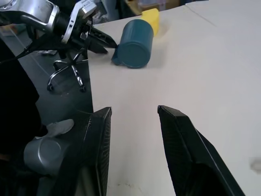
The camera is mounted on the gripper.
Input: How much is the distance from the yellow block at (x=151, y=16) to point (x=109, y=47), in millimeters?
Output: Going straight from the yellow block at (x=151, y=16) to point (x=109, y=47) covers 170 mm.
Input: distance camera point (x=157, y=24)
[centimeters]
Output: From where the picture was taken, point (x=157, y=24) is about 46.2 cm away.
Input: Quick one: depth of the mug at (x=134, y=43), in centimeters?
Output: The mug at (x=134, y=43) lies at roughly 32.8 cm from the camera.
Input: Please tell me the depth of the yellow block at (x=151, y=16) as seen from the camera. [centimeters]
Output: The range from the camera to the yellow block at (x=151, y=16) is 44.9 cm.
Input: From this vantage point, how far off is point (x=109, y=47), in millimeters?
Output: Relative to the camera, point (x=109, y=47) sits at a depth of 377 mm.
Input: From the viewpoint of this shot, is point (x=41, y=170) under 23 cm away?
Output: No.
